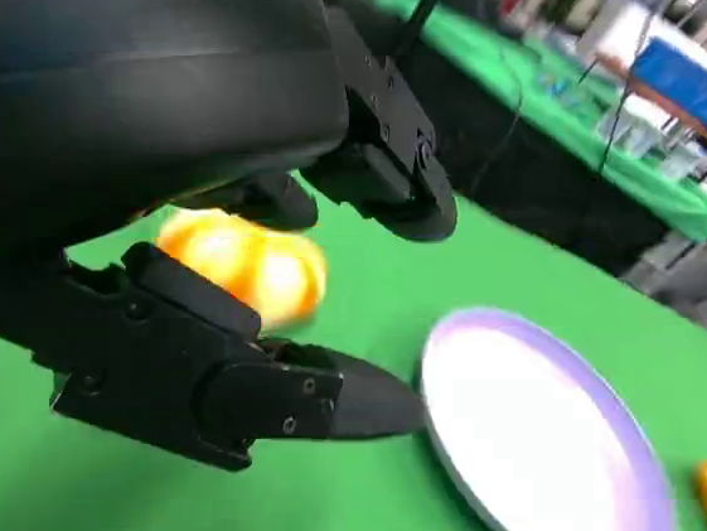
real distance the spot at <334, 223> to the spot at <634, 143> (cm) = 71.5
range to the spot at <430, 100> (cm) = 85.9
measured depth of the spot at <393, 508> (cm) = 24.7
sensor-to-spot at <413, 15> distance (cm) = 77.8
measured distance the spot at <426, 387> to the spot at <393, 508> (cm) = 7.8
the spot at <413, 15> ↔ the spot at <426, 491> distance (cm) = 72.7
